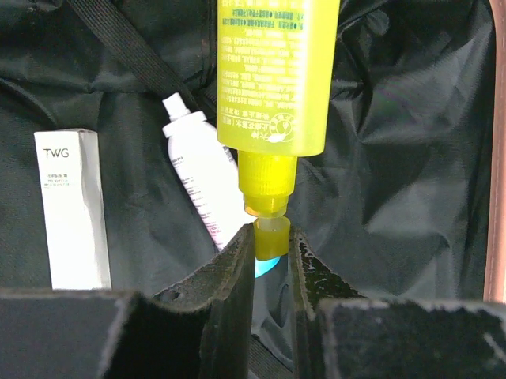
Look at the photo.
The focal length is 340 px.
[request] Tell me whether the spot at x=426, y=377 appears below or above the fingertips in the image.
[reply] In the image, the spot at x=426, y=377 is below the fingertips.
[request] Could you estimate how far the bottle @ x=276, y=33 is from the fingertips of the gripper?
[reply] The distance from the fingertips to the bottle @ x=276, y=33 is 79 mm.
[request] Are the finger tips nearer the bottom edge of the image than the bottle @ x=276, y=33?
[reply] Yes.
